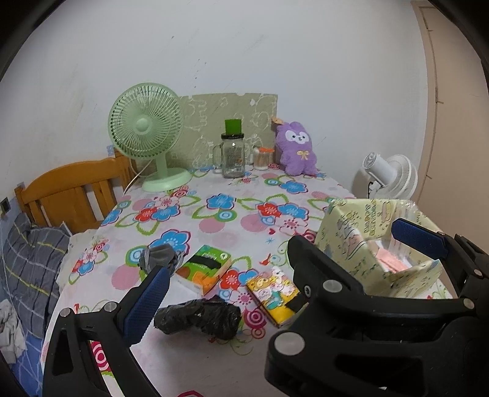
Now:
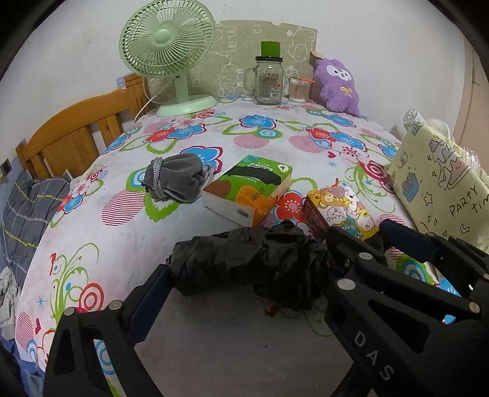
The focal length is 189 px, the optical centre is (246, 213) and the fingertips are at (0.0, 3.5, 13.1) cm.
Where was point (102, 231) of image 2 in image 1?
[114, 293]
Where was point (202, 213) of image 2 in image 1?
[175, 285]
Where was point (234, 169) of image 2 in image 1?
[193, 257]
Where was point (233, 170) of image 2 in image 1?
[193, 258]
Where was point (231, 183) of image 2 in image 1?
[190, 269]
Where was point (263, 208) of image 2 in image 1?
[209, 284]
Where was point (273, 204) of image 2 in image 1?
[217, 280]
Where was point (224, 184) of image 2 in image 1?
[186, 269]
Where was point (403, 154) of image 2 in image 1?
[323, 228]
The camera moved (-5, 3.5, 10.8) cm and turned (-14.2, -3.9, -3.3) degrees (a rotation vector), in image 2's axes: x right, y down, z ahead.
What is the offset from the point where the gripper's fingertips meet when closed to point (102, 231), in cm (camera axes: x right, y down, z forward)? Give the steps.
In image 1: (114, 293)
Lens distortion: too large to triangulate
Estimated depth ≈ 14.9 cm
Right of the camera ≈ -14.5 cm
Down from the camera ≈ 1.8 cm
Offset = (right, down, depth) - fingertips = (-14.5, 1.8, 14.9) - (0.0, 3.5, 13.1) = (-14.5, -1.7, 1.8) cm
Would closing now pinch that exact spot? no
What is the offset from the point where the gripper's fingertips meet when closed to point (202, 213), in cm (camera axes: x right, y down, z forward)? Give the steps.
In image 1: (175, 285)
Lens distortion: too large to triangulate
Estimated depth ≈ 16.6 cm
Right of the camera = (x - centre x) * depth / focal length = (202 - 246) * 16.6 / 189 = -3.9 cm
Down from the camera = (y - centre y) * depth / focal length = (213 - 213) * 16.6 / 189 = 0.0 cm
Offset = (right, down, depth) - fingertips = (-3.9, 0.0, 16.6) - (0.0, 3.5, 13.1) = (-3.9, -3.5, 3.5) cm
Would closing now pinch that exact spot? no
